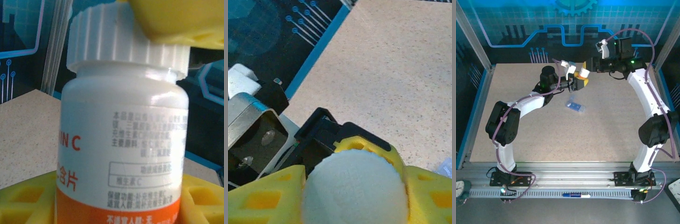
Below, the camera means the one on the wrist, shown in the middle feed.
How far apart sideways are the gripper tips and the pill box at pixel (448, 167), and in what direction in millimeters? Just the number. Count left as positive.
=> -157
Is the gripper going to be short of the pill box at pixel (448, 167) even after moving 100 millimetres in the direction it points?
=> Yes
